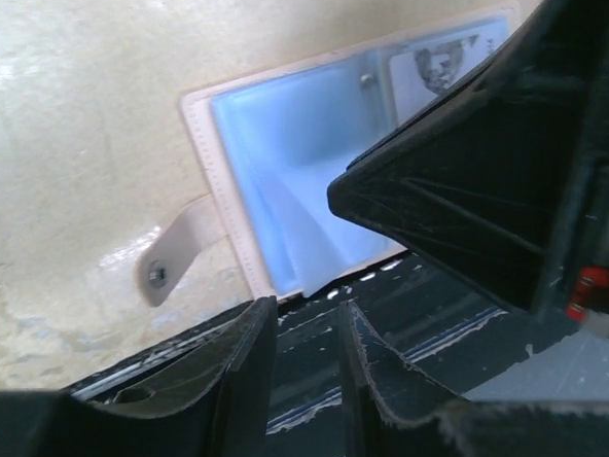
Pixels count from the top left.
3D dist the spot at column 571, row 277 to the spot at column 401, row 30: 13.3cm
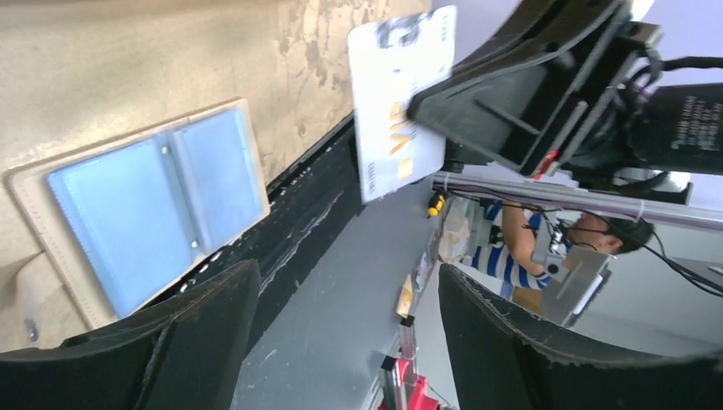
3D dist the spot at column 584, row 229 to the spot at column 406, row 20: 83.4cm
